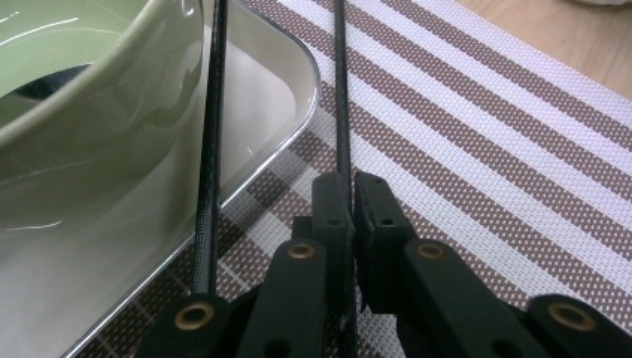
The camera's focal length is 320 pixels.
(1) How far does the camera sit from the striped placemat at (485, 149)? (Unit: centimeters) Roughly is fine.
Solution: Maybe 13 cm.
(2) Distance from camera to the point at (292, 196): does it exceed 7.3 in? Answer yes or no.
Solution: no
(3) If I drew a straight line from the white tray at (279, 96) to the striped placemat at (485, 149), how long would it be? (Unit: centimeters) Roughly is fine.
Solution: That's roughly 8 cm.
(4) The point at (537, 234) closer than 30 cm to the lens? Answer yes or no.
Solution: yes
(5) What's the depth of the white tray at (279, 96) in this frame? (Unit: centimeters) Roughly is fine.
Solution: The white tray at (279, 96) sits about 13 cm away.
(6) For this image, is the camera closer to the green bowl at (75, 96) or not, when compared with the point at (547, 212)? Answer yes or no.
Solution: yes
